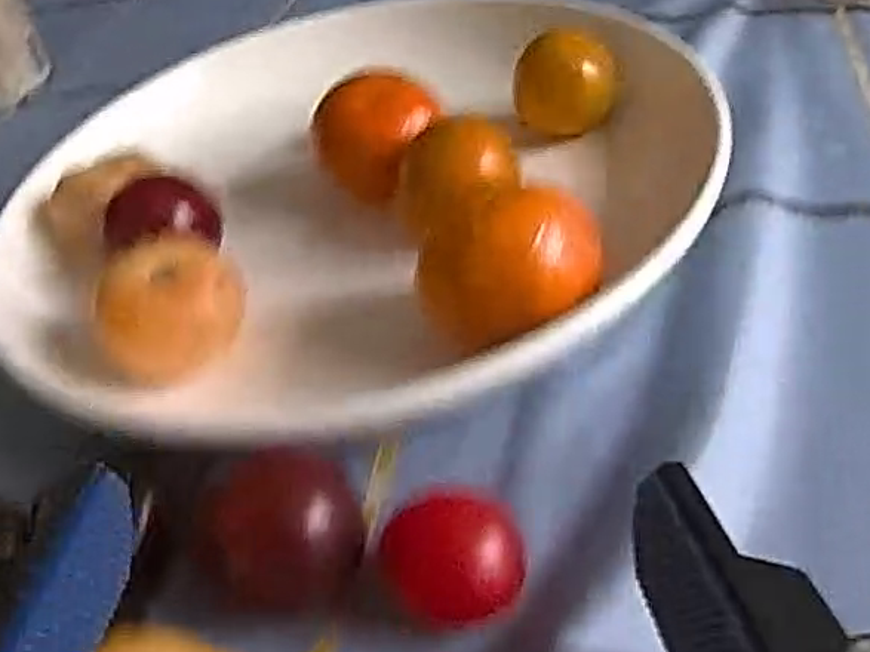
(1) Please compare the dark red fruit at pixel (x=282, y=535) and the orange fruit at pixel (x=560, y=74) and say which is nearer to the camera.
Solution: The dark red fruit
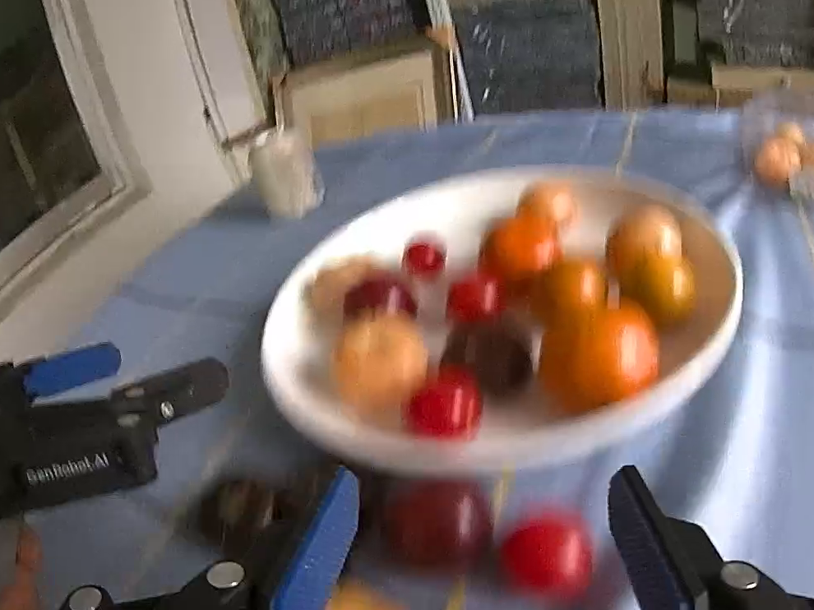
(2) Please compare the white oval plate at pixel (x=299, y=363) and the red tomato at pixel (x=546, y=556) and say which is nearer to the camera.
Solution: The red tomato
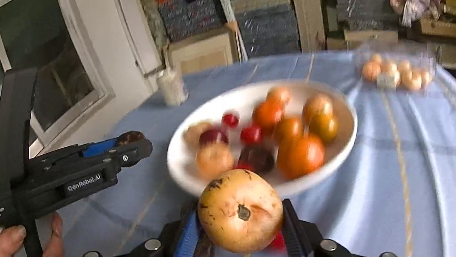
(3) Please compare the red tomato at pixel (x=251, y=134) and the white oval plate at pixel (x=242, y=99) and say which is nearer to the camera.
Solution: The red tomato
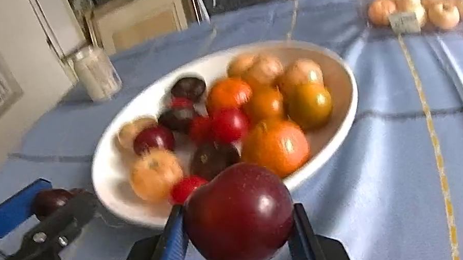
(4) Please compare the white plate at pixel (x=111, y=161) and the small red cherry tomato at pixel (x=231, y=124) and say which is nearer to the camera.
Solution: The small red cherry tomato
